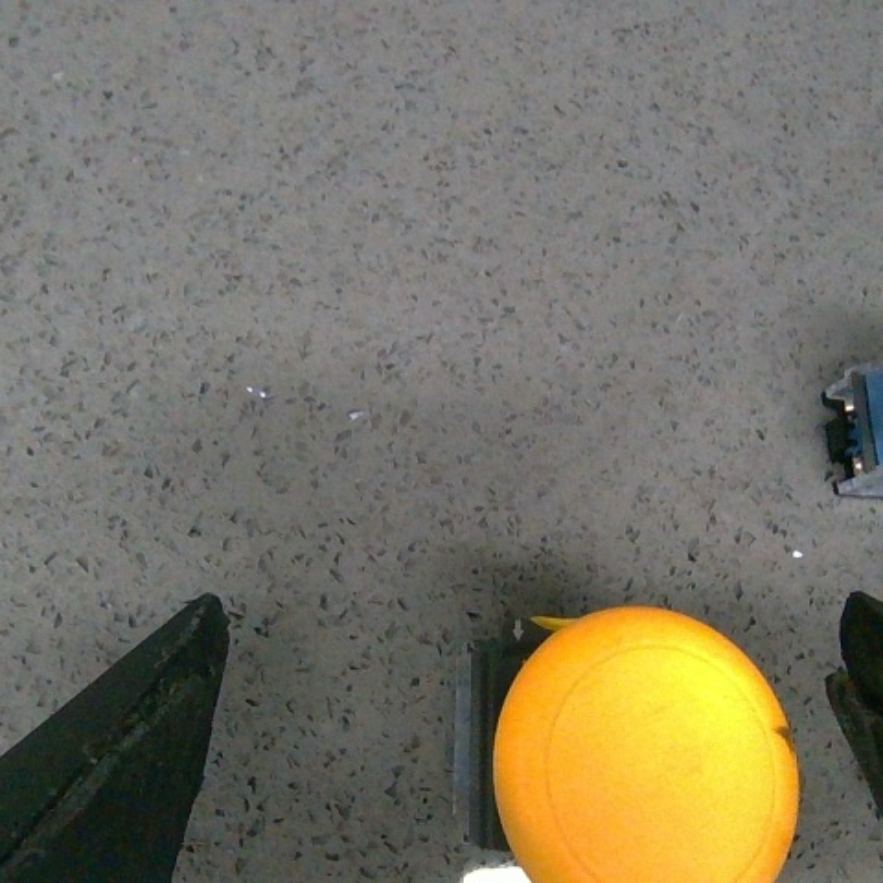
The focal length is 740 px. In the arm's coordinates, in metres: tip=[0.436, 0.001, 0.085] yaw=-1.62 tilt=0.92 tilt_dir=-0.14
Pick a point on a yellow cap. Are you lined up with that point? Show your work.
Yellow cap: at (646, 768)
Where the gripper would land if lowered straight down: (452, 660)
Error right in the picture: about 0.011 m
Error up in the picture: about -0.020 m
Picture right, in the arm's axes = (cos(yaw), sin(yaw)) = (cos(-1.62), sin(-1.62)) = (-0.049, -0.999)
Picture up, in the arm's axes = (-sin(yaw), cos(yaw)) = (0.999, -0.049)
Move = error right * picture right + error up * picture up = 0.011 * (-0.049, -0.999) + (-0.020) * (0.999, -0.049) = (-0.021, -0.010) m
Goal = tip + move = (0.436, 0.001) + (-0.021, -0.010) = (0.415, -0.009) m
Distance to move = sqrt((-0.021)^2 + (-0.010)^2) = 0.023 m
Lined up (within 0.02 m)? 0.023 >= 0.02, so no
